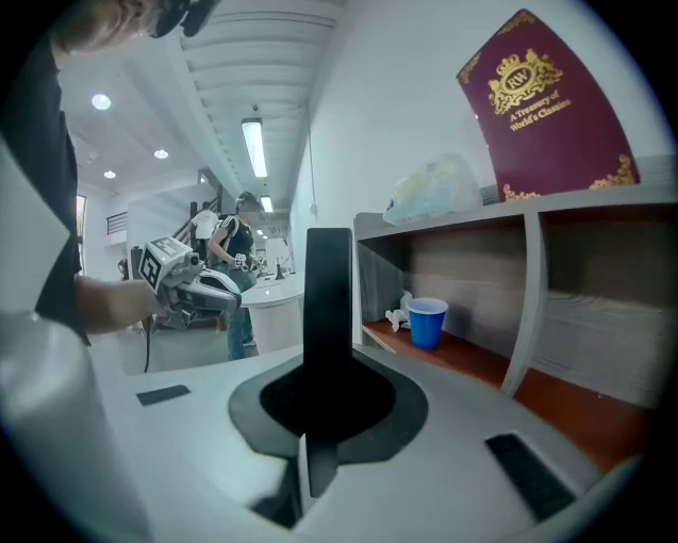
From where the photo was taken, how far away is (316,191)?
4.013ft

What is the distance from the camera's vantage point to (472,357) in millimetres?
200

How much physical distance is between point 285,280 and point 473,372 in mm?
1283

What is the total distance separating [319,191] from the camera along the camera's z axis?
3.715 feet

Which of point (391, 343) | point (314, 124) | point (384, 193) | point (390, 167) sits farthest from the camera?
point (314, 124)

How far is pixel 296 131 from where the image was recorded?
1.676 meters

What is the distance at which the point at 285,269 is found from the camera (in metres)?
1.474

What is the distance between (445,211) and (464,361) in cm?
22.7

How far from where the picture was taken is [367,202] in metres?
0.543

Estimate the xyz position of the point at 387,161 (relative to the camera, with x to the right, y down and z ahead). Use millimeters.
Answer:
(143, -319, 398)

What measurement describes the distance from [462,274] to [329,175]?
3.003 ft

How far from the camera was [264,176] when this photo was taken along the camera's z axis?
2173 mm

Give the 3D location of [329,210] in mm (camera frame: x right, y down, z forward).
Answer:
(-61, -388, 973)

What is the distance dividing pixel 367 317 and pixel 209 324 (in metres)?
2.758

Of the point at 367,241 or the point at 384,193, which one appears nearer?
the point at 367,241

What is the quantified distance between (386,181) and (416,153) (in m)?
0.131

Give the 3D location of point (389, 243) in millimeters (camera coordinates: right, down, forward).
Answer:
(124, -70, 385)

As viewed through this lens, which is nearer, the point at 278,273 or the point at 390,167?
the point at 390,167

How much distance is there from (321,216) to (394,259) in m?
0.884

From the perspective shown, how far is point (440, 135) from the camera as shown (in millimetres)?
230

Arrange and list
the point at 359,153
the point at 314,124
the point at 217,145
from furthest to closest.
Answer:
the point at 217,145, the point at 314,124, the point at 359,153

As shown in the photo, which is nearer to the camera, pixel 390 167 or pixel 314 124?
pixel 390 167

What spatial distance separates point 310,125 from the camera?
1257mm
